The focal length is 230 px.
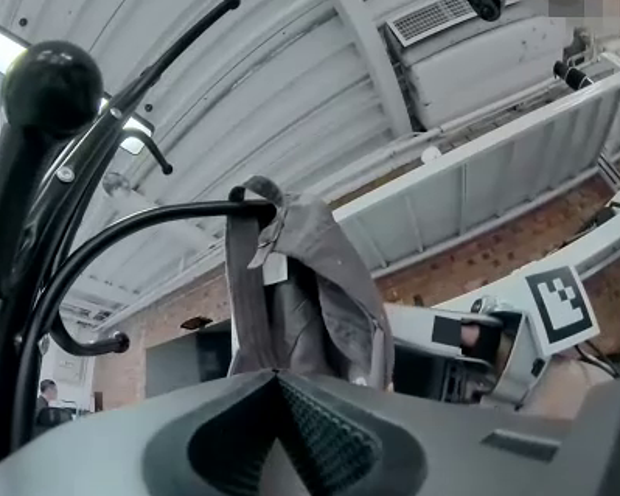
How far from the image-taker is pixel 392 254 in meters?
1.180

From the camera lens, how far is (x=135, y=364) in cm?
210.9

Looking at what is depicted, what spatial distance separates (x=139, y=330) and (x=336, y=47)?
342.6 cm

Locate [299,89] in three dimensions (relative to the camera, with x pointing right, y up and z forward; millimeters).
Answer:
(-42, 1012, 1348)

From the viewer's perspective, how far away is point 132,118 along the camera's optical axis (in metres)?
0.870

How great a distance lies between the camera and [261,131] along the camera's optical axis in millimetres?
1526

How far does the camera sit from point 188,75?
108.3cm

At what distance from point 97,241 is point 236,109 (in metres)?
1.571

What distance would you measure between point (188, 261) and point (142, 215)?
7.463ft

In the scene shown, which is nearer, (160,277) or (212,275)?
(212,275)

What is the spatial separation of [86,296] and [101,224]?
184.2 cm

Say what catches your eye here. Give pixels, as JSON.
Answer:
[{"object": "coat stand", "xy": [8, 254]}, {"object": "cap", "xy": [310, 300]}]

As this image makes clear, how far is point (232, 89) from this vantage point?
1245 mm

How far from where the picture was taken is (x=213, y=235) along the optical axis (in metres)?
2.263

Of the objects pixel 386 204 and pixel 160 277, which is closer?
pixel 386 204

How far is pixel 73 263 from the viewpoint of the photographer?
0.097m

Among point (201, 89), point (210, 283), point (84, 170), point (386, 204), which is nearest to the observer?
point (84, 170)

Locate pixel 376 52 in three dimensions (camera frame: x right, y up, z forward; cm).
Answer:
(39.2, 104.9, 106.6)
